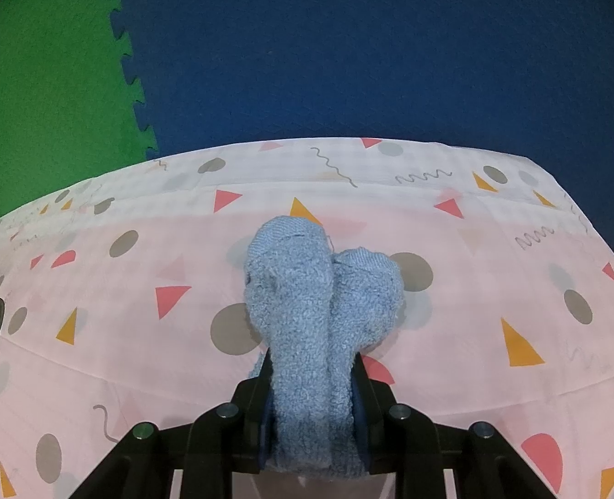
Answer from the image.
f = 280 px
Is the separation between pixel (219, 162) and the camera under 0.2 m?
no

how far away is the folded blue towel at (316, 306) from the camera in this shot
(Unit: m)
0.098 m

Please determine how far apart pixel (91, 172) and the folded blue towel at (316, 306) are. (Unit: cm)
45.0 cm

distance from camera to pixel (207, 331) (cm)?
14.0 cm

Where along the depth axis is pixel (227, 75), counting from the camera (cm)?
27.5 cm

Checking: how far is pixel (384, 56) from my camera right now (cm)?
25.2 cm

